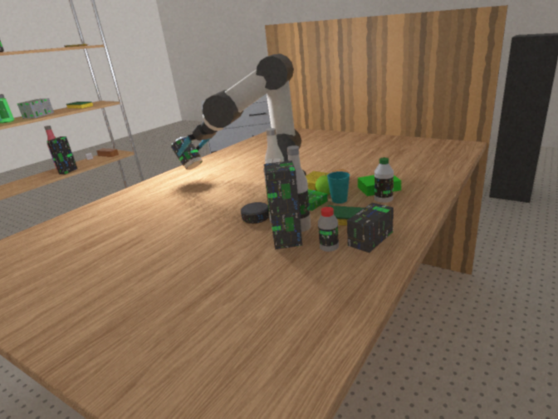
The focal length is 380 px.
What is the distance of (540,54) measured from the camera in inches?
84.71

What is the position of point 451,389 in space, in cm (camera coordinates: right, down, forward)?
(62.2, 64.9, 132.0)

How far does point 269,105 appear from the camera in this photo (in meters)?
1.265

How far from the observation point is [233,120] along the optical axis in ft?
4.001

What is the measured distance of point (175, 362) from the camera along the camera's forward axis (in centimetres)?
67.9

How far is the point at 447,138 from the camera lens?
1.686 metres

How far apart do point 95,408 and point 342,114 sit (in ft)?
5.488

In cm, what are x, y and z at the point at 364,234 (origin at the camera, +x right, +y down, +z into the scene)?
(20.6, 5.9, 90.0)

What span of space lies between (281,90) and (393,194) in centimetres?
48.9

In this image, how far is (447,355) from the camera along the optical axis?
57.32 inches

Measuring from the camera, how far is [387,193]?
114.6cm

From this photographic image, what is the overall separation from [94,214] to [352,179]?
87.9 cm

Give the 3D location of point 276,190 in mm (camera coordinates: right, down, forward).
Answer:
(-3, -45, 912)

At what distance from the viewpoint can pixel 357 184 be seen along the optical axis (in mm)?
1284

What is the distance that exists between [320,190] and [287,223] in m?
0.321

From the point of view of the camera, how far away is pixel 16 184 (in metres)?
2.010

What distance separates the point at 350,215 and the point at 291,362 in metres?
0.502

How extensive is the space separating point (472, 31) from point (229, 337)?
1494 mm
